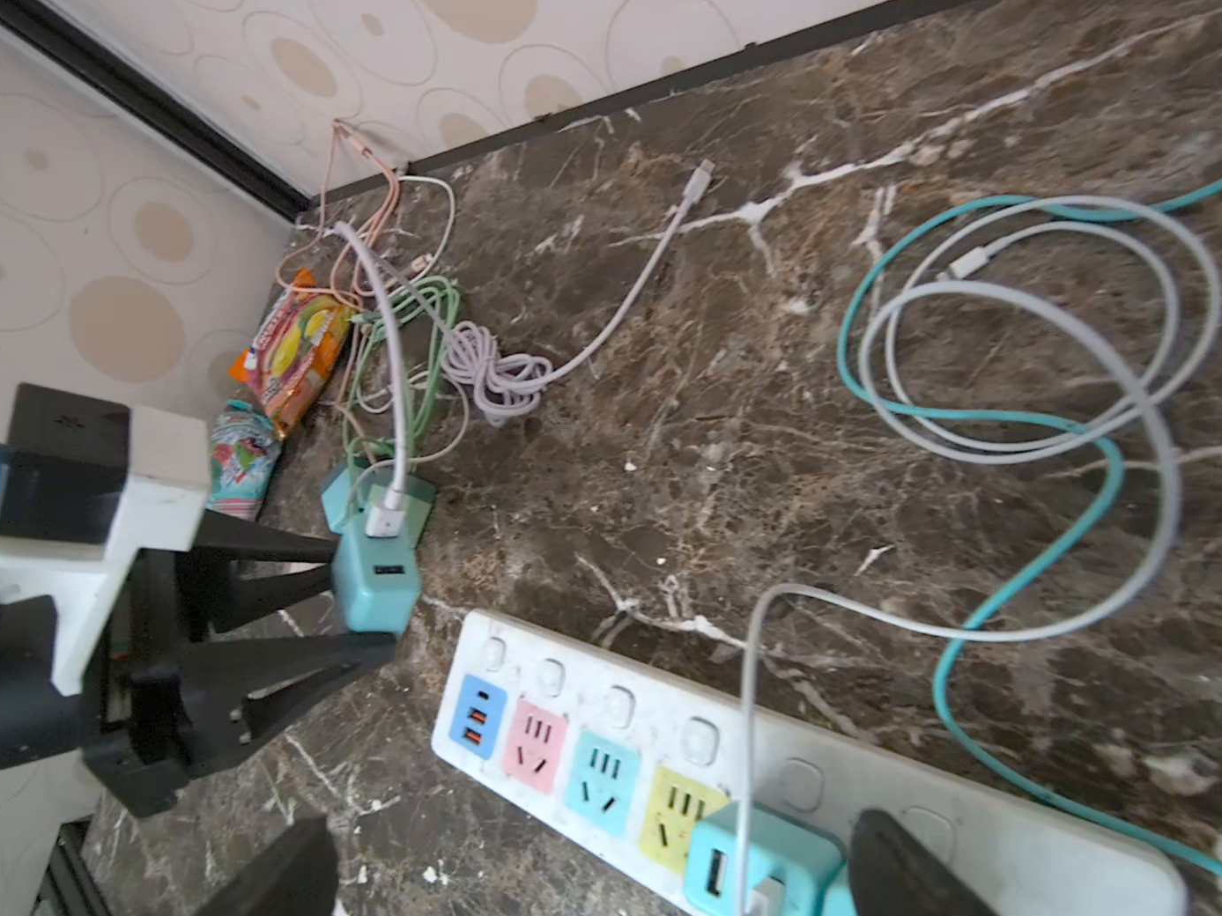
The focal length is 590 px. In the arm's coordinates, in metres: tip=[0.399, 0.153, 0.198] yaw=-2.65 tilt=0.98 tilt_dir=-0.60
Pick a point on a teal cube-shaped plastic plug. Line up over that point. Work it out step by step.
Teal cube-shaped plastic plug: pixel (796, 856)
Where the gripper would land: (828, 789)
Gap right in the image ~ -0.002 m
Gap up in the image ~ -0.016 m
Image right, in the arm's axes = (cos(yaw), sin(yaw)) = (cos(-2.65), sin(-2.65)) = (-0.882, -0.472)
Image up, in the arm's axes = (-sin(yaw), cos(yaw)) = (0.472, -0.882)
Move = gap right * image right + gap up * image up = -0.002 * (-0.882, -0.472) + (-0.016) * (0.472, -0.882) = (-0.006, 0.015) m
Target = tip + move = (0.399, 0.153) + (-0.006, 0.015) = (0.393, 0.168) m
Distance to move = sqrt((-0.006)**2 + 0.015**2) = 0.016 m
Lined up to begin with (within 0.02 m)? 0.016 < 0.02, so yes
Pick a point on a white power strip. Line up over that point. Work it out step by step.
White power strip: pixel (596, 739)
Where the gripper would land: (828, 789)
Gap right in the image ~ -0.100 m
Gap up in the image ~ 0.017 m
Image right, in the arm's axes = (cos(yaw), sin(yaw)) = (cos(-2.65), sin(-2.65)) = (-0.882, -0.472)
Image up, in the arm's axes = (-sin(yaw), cos(yaw)) = (0.472, -0.882)
Move = gap right * image right + gap up * image up = -0.100 * (-0.882, -0.472) + 0.017 * (0.472, -0.882) = (0.096, 0.032) m
Target = tip + move = (0.399, 0.153) + (0.096, 0.032) = (0.495, 0.185) m
Distance to move = sqrt(0.096**2 + 0.032**2) = 0.101 m
Lined up to begin with (within 0.02 m)? 0.101 >= 0.02, so no
